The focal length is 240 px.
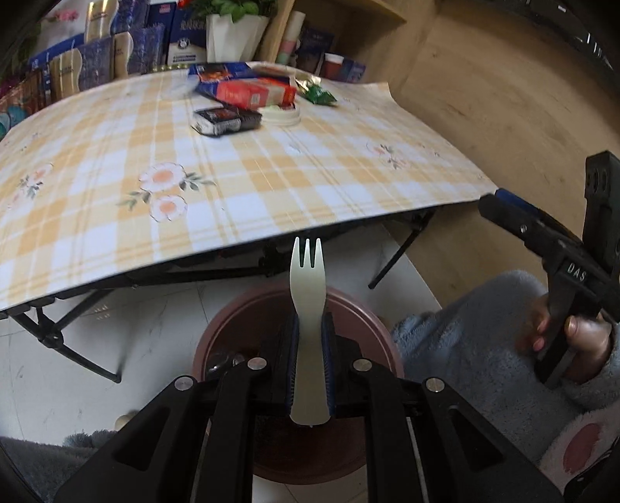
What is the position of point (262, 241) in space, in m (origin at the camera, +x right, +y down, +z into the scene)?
(-0.030, -0.007, 0.149)

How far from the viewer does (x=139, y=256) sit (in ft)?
0.37

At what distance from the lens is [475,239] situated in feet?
2.19

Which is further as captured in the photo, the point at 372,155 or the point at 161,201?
the point at 372,155

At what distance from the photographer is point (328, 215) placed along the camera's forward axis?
179mm

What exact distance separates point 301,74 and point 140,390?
0.77m

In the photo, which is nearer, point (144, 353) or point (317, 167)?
point (317, 167)

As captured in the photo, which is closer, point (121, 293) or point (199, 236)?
point (199, 236)

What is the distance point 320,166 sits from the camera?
0.22 m

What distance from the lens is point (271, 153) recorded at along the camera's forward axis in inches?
8.41

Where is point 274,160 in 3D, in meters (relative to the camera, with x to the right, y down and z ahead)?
(-0.033, -0.084, 0.207)

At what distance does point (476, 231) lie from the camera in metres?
0.66

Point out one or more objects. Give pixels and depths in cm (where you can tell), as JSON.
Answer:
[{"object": "round brown trash bin", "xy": [371, 321], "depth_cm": 31.1}, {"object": "white plastic fork", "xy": [307, 278]}]

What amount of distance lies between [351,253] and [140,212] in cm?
78.5

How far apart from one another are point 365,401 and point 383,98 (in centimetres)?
88.4

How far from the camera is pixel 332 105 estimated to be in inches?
15.43

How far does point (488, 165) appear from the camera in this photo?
554 mm

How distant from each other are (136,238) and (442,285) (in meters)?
0.94
